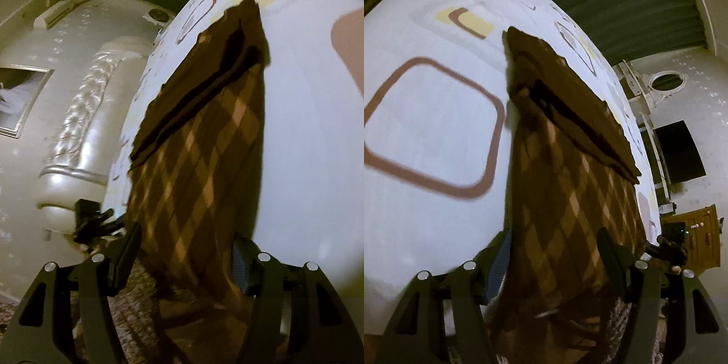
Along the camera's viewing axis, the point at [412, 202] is 69 mm out.
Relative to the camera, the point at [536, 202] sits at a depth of 131 mm.
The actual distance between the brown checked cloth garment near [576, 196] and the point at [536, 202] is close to 57 mm.
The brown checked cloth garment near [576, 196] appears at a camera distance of 173 mm.
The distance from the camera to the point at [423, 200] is 74 mm.
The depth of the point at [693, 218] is 1272 mm.
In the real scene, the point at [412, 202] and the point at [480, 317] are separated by 64 mm, point to point.
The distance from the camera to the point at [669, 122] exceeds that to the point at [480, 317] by 1937 mm.
